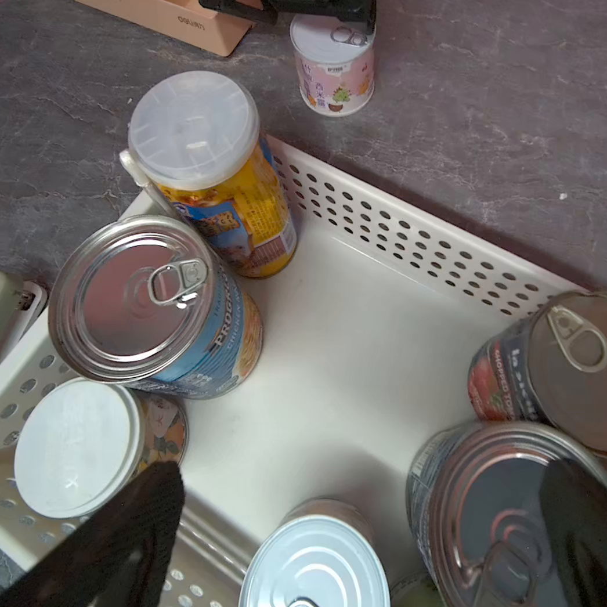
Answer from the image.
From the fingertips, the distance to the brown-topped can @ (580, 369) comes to 143 mm.
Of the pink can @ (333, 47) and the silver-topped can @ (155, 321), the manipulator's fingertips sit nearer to the silver-topped can.
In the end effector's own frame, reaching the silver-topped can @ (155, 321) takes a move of 105 mm left, 28 mm down and 105 mm forward.
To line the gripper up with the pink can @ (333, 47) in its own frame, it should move 22 mm left and 92 mm up.
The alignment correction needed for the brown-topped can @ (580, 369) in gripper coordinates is 108 mm right and 39 mm down.
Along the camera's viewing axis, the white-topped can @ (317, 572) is 197 mm out.
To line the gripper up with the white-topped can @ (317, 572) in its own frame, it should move 20 mm left and 131 mm down.
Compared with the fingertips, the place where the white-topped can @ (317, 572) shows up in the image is lower.
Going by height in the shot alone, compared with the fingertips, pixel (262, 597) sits lower.
